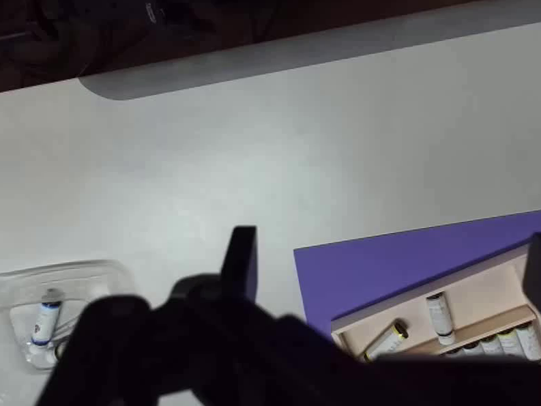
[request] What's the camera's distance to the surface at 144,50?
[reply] 142 cm.
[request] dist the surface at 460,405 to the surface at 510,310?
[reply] 65 cm.
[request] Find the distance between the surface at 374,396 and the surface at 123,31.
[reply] 149 cm.
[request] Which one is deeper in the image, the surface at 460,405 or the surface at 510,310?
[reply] The surface at 510,310.
